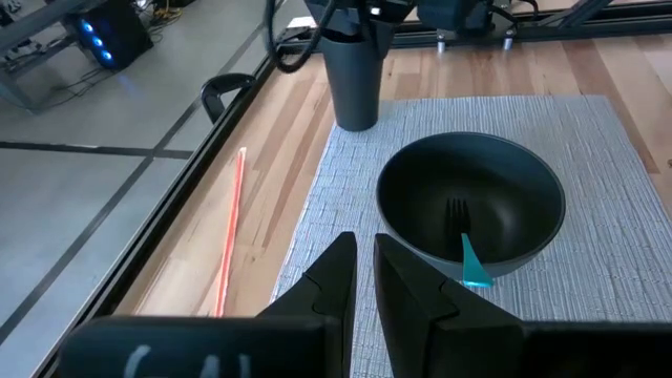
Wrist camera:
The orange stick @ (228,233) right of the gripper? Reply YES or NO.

NO

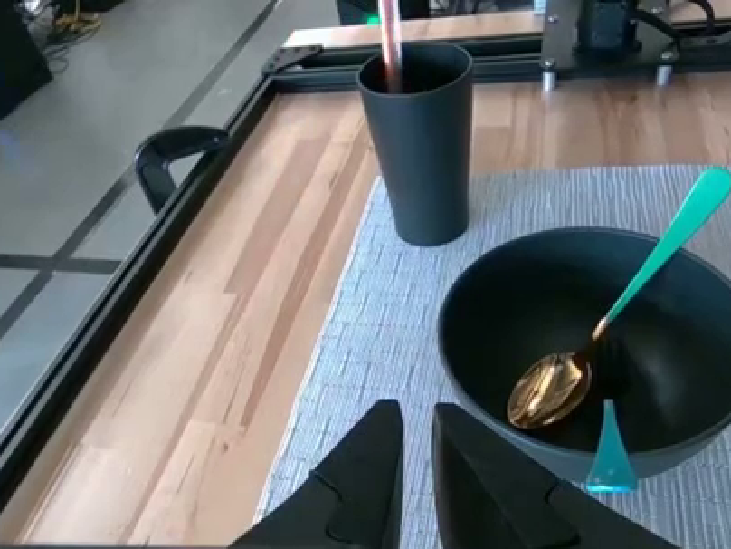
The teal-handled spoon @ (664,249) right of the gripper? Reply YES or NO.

YES

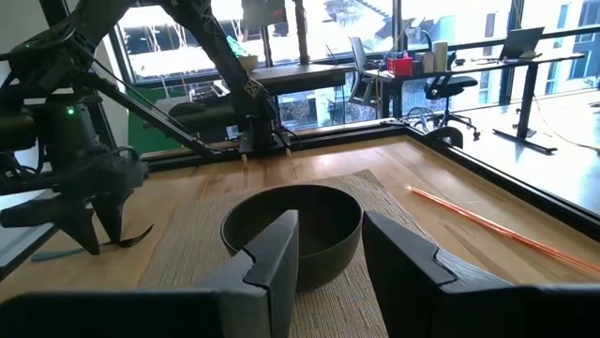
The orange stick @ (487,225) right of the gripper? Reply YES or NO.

YES

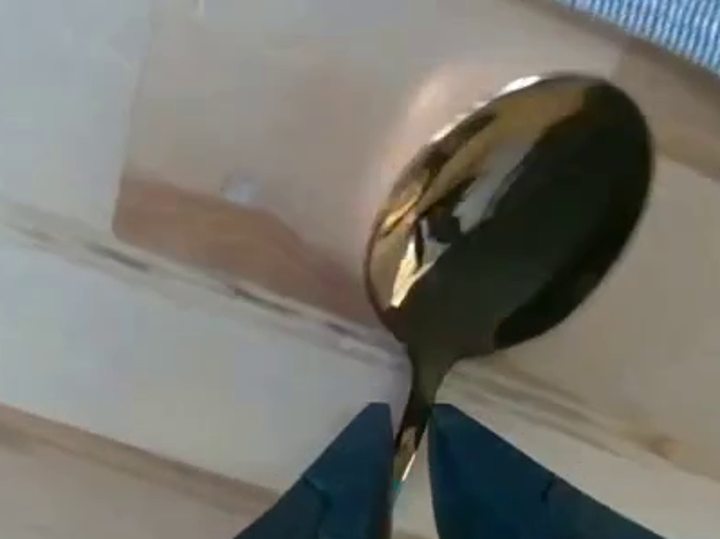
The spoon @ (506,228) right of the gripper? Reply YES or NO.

YES

